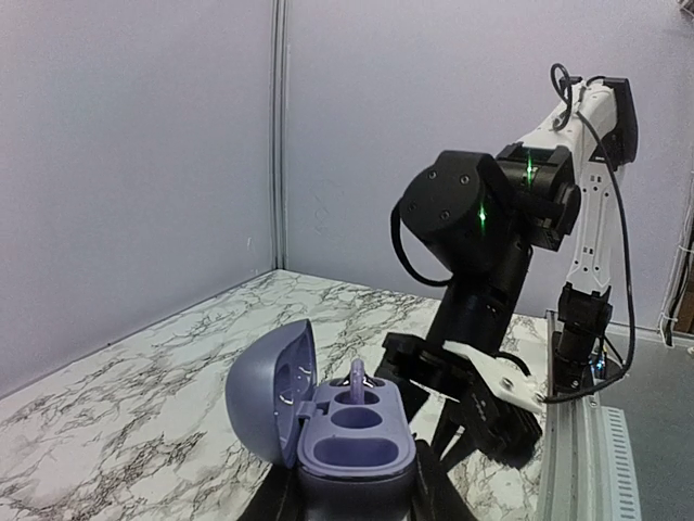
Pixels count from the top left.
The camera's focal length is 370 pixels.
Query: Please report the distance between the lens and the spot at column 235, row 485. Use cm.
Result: 32.4 centimetres.
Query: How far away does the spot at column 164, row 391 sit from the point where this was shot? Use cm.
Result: 46.3 centimetres.
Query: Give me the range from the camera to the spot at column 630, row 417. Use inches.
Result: 15.4 inches.
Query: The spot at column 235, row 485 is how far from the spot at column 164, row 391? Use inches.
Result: 8.3 inches.
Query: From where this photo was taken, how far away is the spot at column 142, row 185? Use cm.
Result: 62.8 centimetres.
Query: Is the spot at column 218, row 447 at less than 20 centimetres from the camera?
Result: Nope.
